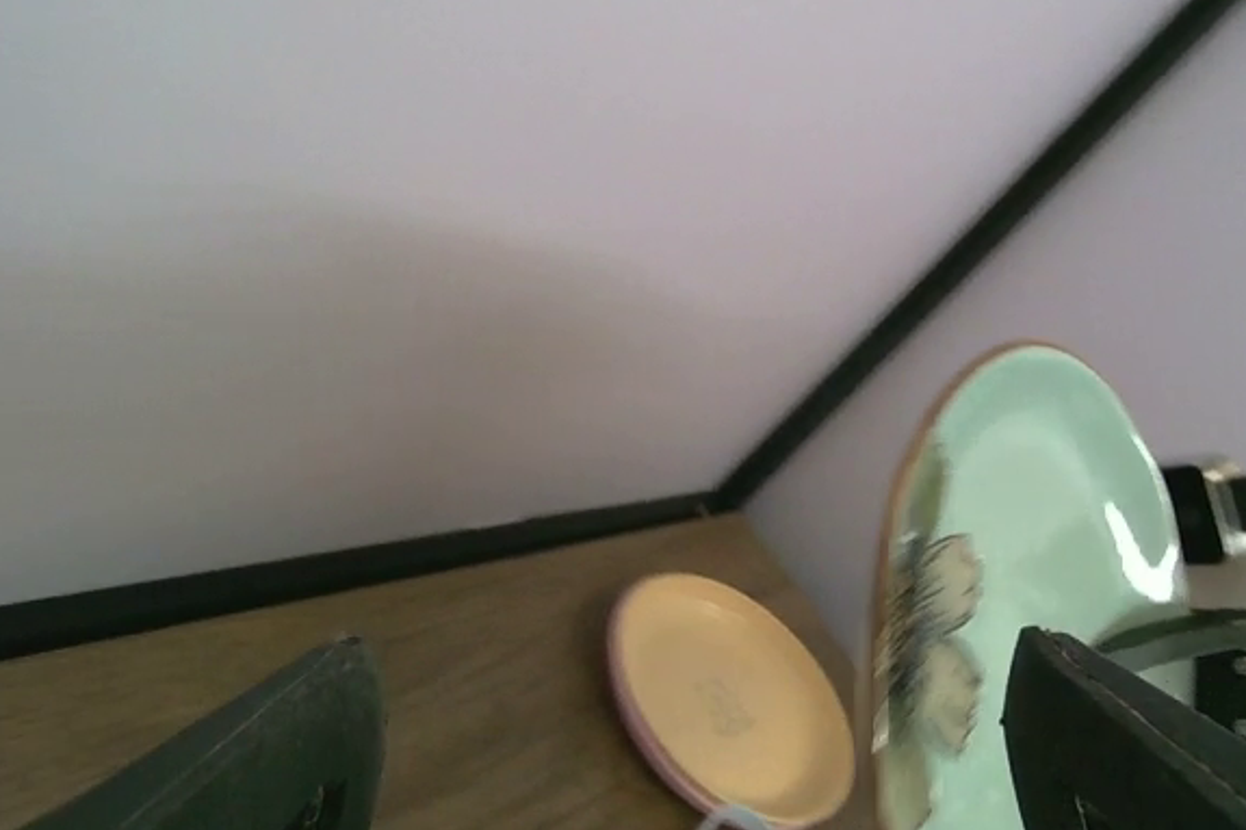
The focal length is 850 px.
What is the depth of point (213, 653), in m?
0.416
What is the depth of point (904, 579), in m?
0.201
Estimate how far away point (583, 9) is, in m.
0.343
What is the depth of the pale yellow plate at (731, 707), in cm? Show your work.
Real size: about 20.0 cm
Edge pixels: (622, 600), (834, 811)
Apparent size = sqrt((834 - 622)^2 + (811 - 600)^2) = 299 px
Distance = focal length * real size / apparent size = 850 * 20.0 / 299 = 56.9 cm
